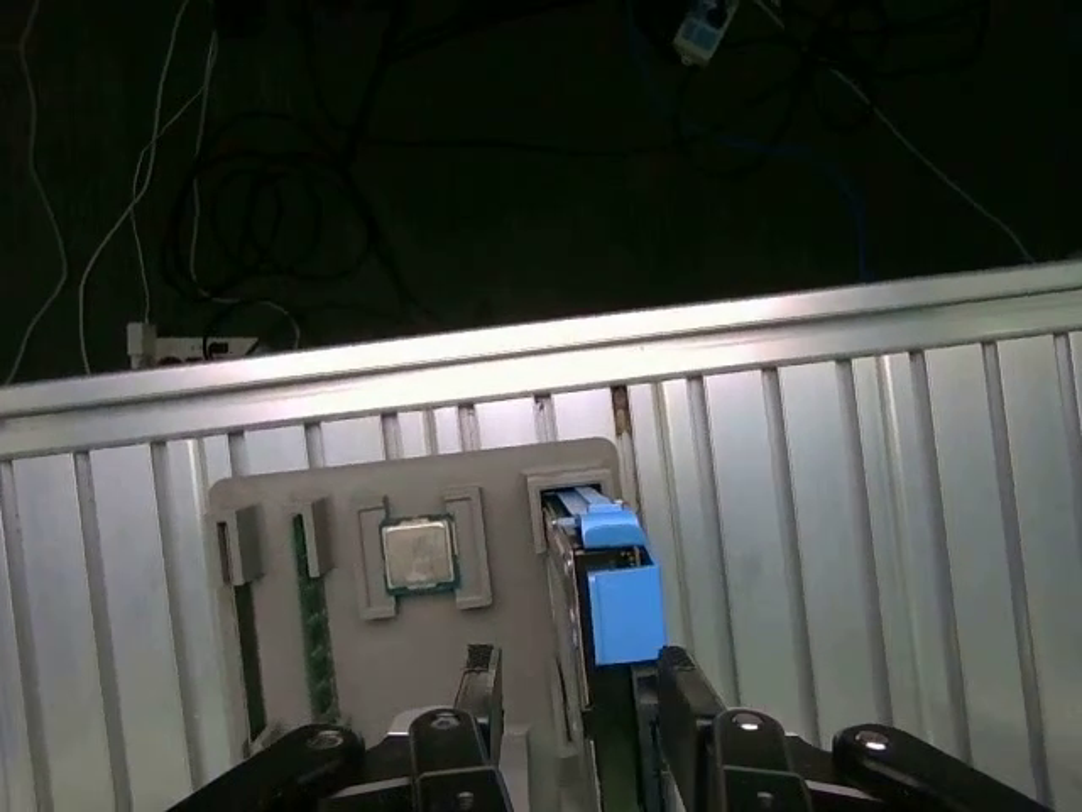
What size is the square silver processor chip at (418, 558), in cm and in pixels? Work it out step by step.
Actual size ≈ 3.5 cm
Opposite edges: (415, 520), (422, 591)
Size in the image = sqrt((422 - 415)^2 + (591 - 520)^2) = 71 px
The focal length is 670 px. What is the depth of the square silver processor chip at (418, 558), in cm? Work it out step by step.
Distance from the camera = focal length * actual size / size in the image = 670 * 3.5 / 71 = 33.0 cm
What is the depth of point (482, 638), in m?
0.34
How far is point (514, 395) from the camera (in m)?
0.35
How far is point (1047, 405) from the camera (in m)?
0.35
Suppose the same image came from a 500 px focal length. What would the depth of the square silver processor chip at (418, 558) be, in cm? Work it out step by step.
Distance from the camera = focal length * actual size / size in the image = 500 * 3.5 / 71 = 24.6 cm
